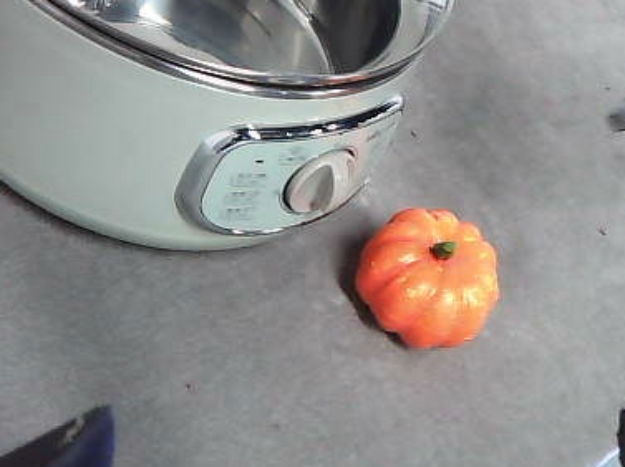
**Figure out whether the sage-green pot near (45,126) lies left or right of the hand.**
Left.

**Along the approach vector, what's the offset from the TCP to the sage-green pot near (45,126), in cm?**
About 21.5 cm.

